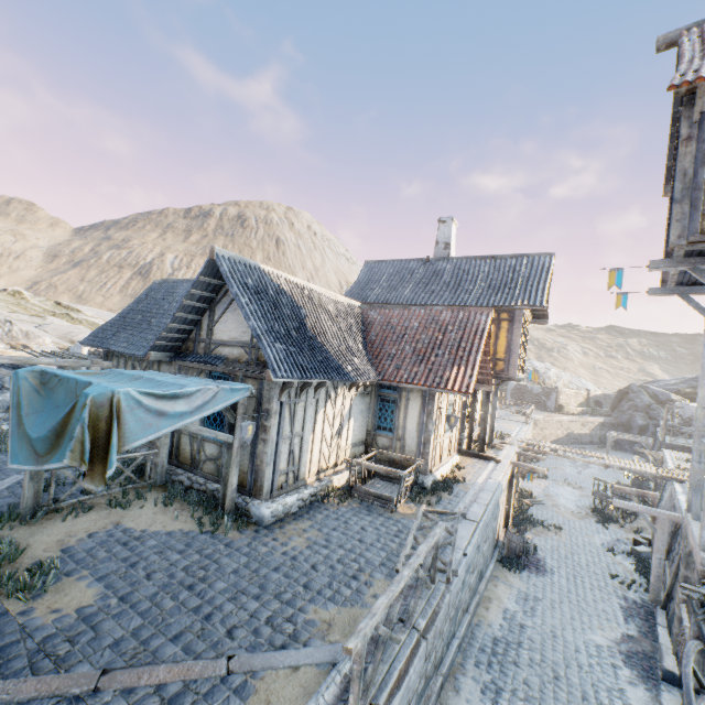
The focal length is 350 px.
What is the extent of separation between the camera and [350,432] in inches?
466

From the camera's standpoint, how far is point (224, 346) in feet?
32.2

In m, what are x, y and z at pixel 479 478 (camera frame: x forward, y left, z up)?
(13.13, -4.74, -4.70)

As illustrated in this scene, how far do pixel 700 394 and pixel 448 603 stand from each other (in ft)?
27.5

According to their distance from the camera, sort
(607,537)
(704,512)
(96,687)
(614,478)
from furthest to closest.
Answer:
(614,478)
(607,537)
(704,512)
(96,687)

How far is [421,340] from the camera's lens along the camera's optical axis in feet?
42.6

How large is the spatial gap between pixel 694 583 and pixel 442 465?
23.2 feet

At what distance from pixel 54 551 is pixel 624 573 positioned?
18.6m

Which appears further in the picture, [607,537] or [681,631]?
[607,537]

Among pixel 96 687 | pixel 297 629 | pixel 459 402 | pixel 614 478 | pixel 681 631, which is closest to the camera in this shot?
pixel 96 687

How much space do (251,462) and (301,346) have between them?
3170mm

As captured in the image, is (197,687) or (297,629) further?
(297,629)

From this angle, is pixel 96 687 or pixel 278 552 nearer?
pixel 96 687

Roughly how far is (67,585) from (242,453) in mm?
3884

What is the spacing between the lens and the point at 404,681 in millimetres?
4531

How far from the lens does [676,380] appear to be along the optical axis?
155 feet

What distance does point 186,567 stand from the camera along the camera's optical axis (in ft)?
20.6

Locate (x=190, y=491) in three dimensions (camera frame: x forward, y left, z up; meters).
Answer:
(8.83, 4.07, -3.49)

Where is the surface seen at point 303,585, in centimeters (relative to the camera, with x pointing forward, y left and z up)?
(617, 86, -408)

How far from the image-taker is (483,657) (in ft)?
25.7

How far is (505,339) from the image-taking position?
1573 cm

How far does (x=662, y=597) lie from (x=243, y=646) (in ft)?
45.8

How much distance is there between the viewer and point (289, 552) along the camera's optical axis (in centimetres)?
712
